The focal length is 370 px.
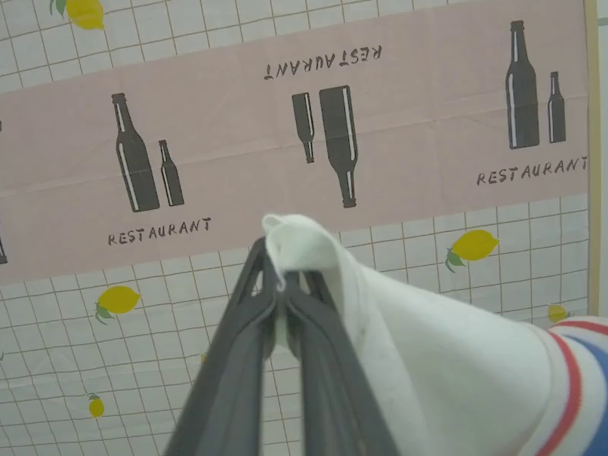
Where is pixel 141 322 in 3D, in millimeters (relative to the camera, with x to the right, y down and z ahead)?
(-278, 162, 606)

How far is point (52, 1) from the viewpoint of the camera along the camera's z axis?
1.588 feet

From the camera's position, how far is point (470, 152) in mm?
581

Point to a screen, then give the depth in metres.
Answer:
(162, 99), 0.528 metres

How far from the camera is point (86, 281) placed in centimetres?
58.3

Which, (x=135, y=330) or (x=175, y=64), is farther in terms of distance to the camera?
(x=135, y=330)

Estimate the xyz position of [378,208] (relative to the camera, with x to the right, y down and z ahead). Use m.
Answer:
(0.116, -0.032, 0.590)

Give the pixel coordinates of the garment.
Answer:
[448,386]

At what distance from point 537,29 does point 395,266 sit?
1.327 feet

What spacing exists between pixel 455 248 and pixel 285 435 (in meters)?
0.447

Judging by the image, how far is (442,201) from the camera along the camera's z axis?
0.594m

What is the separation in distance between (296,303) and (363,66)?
53.4 cm

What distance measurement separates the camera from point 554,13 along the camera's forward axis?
1.794 feet

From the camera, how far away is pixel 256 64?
0.528m

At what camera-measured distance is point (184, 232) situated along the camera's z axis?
1.887 feet

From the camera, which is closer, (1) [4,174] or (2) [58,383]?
(1) [4,174]

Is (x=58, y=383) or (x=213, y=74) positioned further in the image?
(x=58, y=383)

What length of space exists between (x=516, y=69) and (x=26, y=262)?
2.738ft

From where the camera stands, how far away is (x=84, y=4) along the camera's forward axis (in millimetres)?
489
